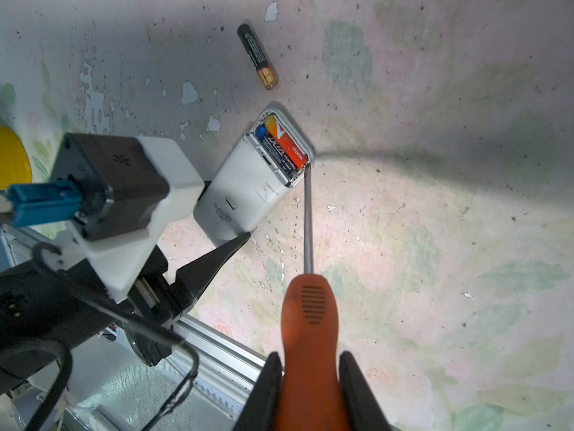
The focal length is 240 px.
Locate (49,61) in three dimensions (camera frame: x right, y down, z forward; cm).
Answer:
(-28.1, -17.1, 32.5)

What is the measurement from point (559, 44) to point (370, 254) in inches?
5.90

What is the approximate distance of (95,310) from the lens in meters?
0.15

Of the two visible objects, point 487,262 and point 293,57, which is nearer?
point 487,262

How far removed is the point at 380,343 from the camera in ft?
0.66

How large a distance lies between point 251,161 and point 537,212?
0.19 meters

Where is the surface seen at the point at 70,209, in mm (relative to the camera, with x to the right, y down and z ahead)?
(-83, -2, 101)

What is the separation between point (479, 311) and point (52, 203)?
0.24m

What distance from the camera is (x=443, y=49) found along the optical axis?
0.450ft

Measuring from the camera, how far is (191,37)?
8.61 inches

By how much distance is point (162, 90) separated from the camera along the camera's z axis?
0.25m

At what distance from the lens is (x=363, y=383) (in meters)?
0.07

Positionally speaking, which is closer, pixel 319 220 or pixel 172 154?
pixel 172 154

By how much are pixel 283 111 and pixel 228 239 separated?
4.70 inches

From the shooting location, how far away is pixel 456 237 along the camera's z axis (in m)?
0.15

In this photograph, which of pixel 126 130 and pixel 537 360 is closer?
pixel 537 360

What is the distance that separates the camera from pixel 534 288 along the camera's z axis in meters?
0.14
